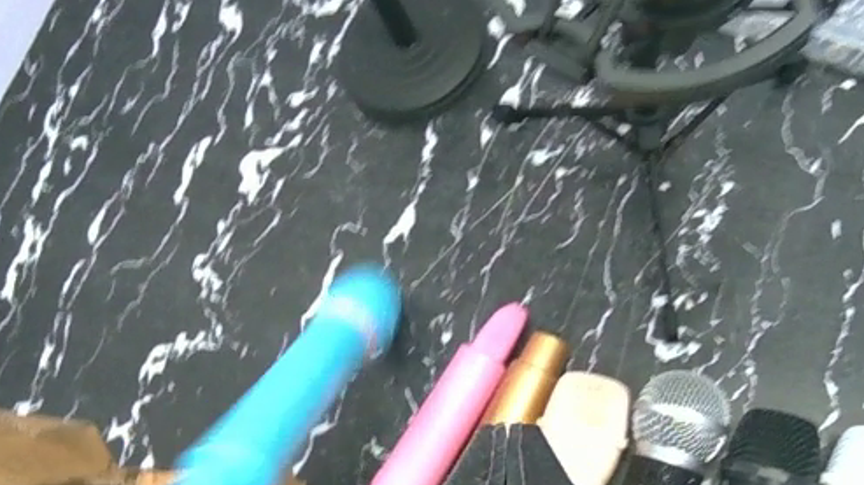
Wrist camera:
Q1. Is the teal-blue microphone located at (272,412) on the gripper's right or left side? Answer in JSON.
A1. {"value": "left"}

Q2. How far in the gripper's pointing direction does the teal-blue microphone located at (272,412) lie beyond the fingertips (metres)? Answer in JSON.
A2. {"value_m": 0.114}

